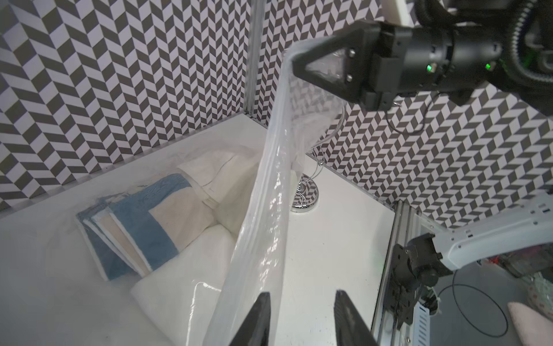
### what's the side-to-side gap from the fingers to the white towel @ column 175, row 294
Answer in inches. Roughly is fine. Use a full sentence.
For the fingers to line up with the white towel @ column 175, row 294, the hand should shift 8 in left.

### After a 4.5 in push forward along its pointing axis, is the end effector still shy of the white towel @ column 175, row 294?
Yes.

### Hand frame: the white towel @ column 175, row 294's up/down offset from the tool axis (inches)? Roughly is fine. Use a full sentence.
Looking through the wrist camera, the vertical separation between the gripper's forward line and the white towel @ column 175, row 294 is 9 in down.

